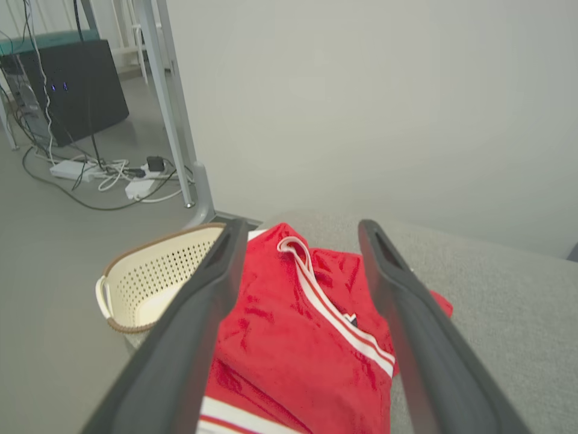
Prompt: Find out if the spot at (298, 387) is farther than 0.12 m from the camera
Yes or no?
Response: Yes

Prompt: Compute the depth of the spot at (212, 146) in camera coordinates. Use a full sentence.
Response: The spot at (212, 146) has a depth from the camera of 0.844 m.

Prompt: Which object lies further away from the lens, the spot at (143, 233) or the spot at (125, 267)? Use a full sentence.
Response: Comparing the spot at (143, 233) with the spot at (125, 267), the object at greater depth is the spot at (143, 233).

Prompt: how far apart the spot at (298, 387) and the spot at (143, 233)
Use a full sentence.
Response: From the spot at (298, 387) to the spot at (143, 233) it is 1.087 m.

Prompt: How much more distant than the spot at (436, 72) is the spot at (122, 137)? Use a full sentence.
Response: Subtracting the depth of the spot at (436, 72) from that of the spot at (122, 137) gives 1.223 m.

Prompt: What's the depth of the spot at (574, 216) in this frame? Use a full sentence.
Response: From where the picture was taken, the spot at (574, 216) is about 0.527 m away.

